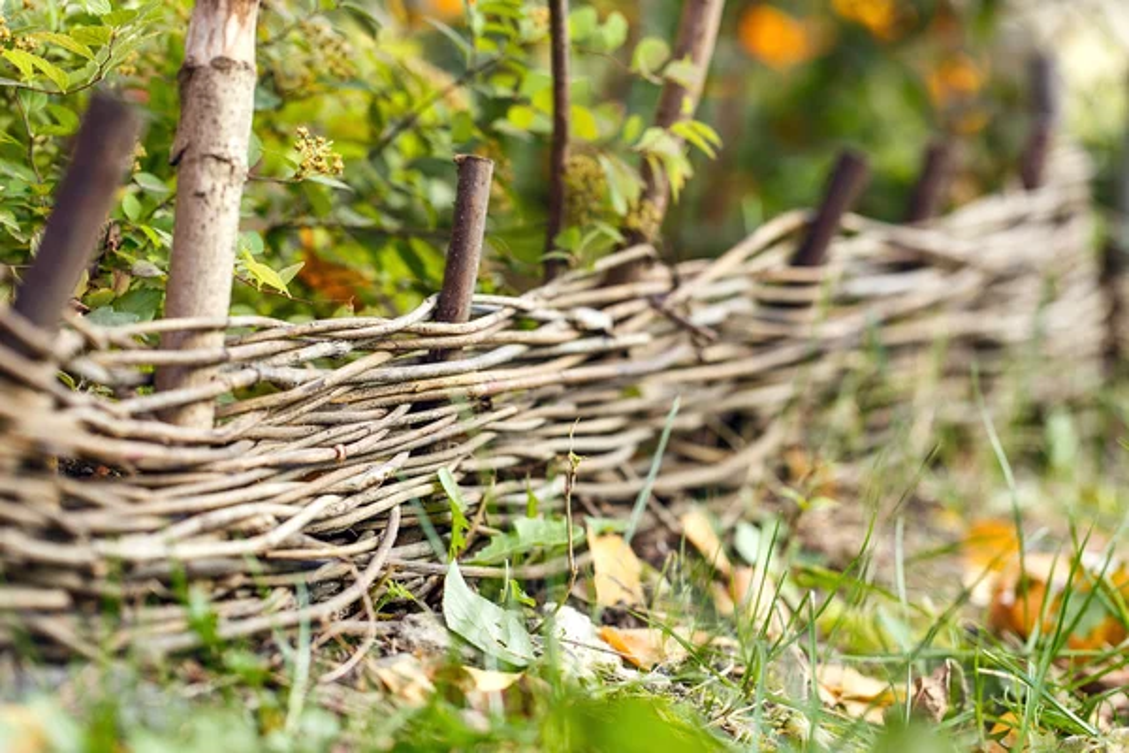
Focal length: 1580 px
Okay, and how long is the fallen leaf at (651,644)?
0.069 m
